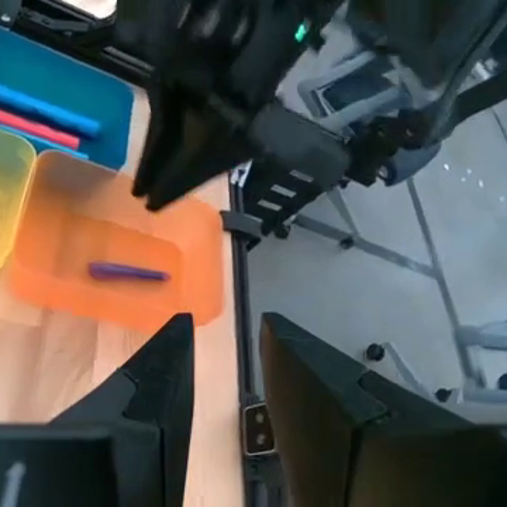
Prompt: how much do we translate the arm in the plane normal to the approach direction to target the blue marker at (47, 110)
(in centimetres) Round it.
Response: Left by 16 centimetres, then up by 4 centimetres.

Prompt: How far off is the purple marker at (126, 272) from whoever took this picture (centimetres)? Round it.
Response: Roughly 45 centimetres.

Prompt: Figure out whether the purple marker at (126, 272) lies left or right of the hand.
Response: Left.

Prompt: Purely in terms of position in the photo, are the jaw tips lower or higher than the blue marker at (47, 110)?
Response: Lower.

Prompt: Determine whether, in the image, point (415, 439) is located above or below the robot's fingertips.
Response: Below.

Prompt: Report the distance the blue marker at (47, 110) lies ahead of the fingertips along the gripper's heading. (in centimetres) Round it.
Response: Roughly 40 centimetres.

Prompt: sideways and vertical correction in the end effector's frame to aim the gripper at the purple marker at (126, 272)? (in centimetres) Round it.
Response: Left by 7 centimetres, then down by 11 centimetres.

